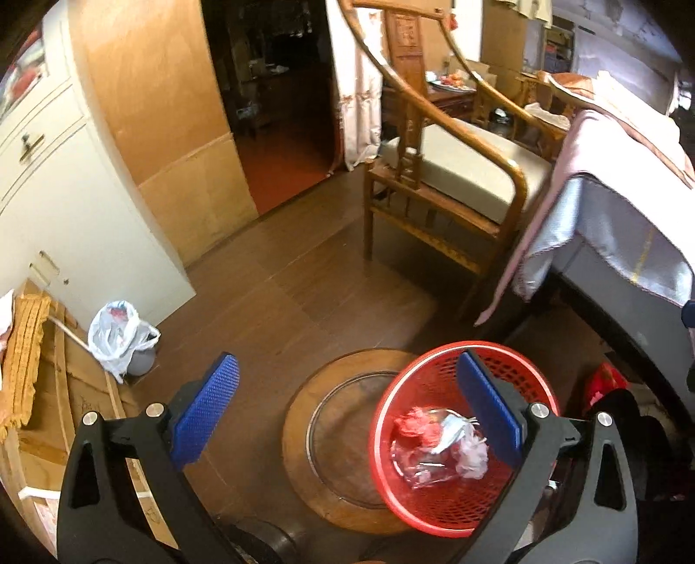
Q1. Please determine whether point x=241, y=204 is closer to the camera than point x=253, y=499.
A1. no

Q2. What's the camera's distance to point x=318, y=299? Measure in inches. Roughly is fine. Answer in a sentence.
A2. Point x=318, y=299 sits 39 inches from the camera.

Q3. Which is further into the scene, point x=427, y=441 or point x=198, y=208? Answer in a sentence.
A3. Between point x=198, y=208 and point x=427, y=441, the one that lies farther from the camera is point x=198, y=208.

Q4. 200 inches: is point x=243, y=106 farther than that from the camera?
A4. no

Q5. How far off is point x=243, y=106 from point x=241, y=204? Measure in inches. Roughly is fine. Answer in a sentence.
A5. A string stretched from point x=241, y=204 to point x=243, y=106 would measure 83 inches.

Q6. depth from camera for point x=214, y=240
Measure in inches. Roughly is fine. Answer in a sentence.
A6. The distance from the camera to point x=214, y=240 is 52 inches.

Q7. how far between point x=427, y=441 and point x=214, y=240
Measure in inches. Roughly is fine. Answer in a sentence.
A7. Taking depth into account, point x=427, y=441 and point x=214, y=240 are 55 inches apart.

